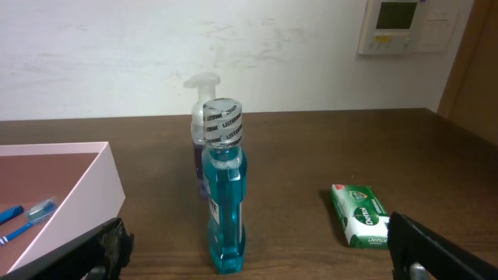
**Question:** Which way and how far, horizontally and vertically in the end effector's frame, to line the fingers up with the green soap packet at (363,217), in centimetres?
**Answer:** To line the gripper up with the green soap packet at (363,217) in its own frame, it should move 13.3 cm to the right and 13.1 cm down.

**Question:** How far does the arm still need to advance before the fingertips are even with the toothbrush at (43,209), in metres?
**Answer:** Around 0.179 m to go.

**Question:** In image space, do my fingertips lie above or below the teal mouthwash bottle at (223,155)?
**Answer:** The fingertips appear below the teal mouthwash bottle at (223,155) in the image.

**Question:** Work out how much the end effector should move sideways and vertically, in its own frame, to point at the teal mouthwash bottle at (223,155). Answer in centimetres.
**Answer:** The gripper should go 1.9 cm to the left and 2.6 cm down.

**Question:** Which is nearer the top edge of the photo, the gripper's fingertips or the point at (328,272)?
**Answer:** The gripper's fingertips are closer to the top edge than the point at (328,272).

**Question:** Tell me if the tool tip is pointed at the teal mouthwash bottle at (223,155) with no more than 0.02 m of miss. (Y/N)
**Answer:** N

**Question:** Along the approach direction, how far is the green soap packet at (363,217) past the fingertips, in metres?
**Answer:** 0.155 m along the approach axis.

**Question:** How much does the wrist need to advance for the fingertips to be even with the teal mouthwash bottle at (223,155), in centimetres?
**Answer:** 10.8 cm more.

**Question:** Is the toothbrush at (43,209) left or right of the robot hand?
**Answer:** Pretty sure it's left.

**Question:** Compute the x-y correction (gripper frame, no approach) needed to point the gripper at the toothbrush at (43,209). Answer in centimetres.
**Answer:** Aligning the claw with the toothbrush at (43,209) in the gripper's frame takes 26.0 cm to the left and 14.4 cm down.

